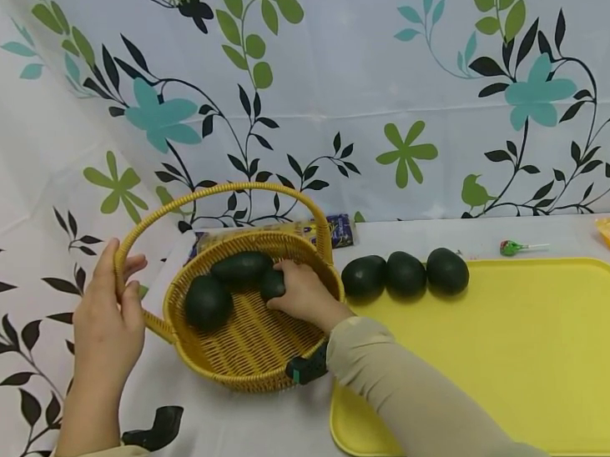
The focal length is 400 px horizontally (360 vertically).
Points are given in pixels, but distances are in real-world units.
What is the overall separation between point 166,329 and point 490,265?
473mm

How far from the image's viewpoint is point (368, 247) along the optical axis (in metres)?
0.719

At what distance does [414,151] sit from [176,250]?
483 millimetres

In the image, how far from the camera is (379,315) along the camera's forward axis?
1.967 ft

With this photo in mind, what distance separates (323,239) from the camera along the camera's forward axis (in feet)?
1.868

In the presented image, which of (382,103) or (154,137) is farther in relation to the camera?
(154,137)

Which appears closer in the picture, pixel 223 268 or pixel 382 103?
pixel 382 103

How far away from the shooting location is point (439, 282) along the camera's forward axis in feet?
1.921

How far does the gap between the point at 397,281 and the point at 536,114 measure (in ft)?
1.190

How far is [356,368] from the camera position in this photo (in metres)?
0.416

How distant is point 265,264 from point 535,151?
19.23 inches

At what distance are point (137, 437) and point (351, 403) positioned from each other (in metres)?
0.226

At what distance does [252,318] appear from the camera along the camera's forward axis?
65.4 cm

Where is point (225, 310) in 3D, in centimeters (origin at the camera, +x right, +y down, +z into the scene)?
(-11.1, 13.3, 64.1)

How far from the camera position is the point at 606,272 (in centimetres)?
55.3

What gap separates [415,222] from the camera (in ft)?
2.474

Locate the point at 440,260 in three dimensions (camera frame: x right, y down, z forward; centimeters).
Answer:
(20.5, 5.5, 58.8)

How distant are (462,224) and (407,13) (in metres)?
0.414

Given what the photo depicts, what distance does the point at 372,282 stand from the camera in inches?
23.99

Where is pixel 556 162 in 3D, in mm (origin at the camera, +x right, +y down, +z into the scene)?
(421, -124, 606)
